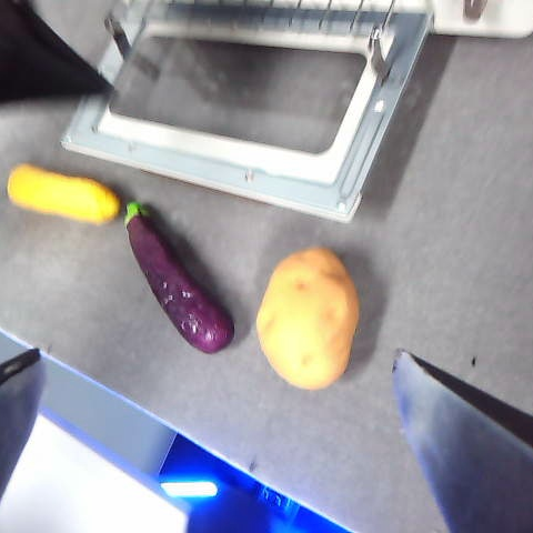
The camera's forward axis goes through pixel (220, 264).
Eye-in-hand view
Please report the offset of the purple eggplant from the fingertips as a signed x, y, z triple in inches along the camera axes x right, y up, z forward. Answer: (-0.7, -0.5, 9.3)
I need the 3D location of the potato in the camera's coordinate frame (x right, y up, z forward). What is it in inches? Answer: (2.2, -1.1, 12.3)
